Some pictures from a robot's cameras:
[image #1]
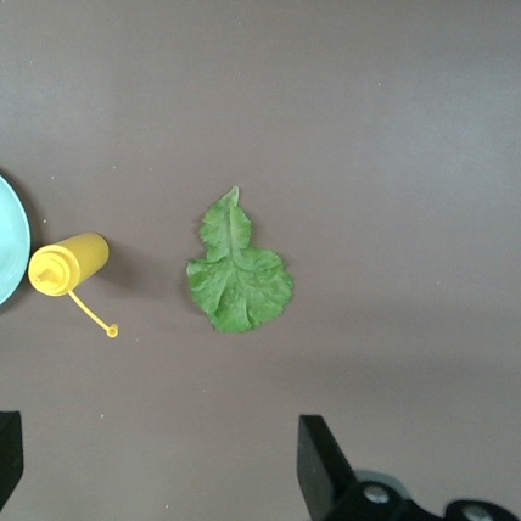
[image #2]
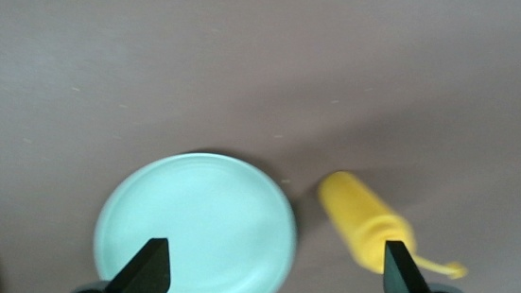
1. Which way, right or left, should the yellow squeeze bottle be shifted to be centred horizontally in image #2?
Left
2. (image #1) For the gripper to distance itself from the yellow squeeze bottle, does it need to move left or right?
Right
